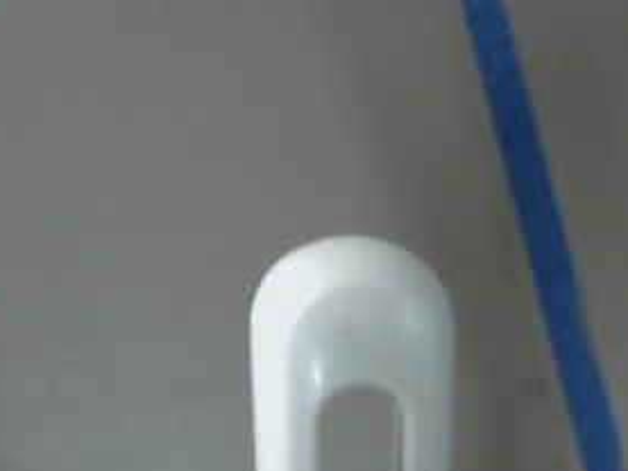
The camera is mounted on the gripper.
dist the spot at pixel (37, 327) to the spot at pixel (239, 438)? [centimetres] 6
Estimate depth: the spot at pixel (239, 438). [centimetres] 26
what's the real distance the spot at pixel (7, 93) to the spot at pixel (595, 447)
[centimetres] 17
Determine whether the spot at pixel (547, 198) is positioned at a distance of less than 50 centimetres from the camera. yes
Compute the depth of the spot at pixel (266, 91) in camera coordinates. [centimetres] 26
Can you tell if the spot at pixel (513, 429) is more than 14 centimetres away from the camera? yes
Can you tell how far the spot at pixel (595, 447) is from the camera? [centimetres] 26
